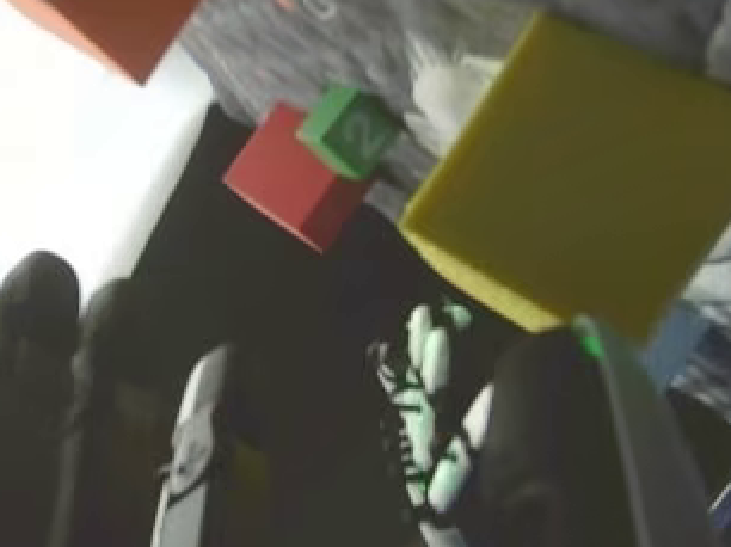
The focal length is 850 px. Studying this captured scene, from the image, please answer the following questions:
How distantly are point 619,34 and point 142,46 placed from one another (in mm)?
117

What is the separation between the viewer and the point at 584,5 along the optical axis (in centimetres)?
13.7

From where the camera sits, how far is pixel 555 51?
0.14m

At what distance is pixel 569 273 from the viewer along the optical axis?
14.2 cm

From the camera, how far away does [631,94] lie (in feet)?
0.46

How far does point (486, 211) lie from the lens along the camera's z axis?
146mm

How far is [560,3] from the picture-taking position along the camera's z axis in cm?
14.1

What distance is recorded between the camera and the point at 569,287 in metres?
0.14

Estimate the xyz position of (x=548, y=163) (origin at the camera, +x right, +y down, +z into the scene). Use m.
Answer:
(0.030, -0.018, 0.144)

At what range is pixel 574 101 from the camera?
0.14 m

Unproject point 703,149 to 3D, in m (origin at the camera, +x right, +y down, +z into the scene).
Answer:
(0.053, -0.019, 0.138)

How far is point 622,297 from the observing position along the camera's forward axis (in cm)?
14.0

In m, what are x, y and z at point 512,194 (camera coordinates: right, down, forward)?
(0.024, -0.013, 0.145)
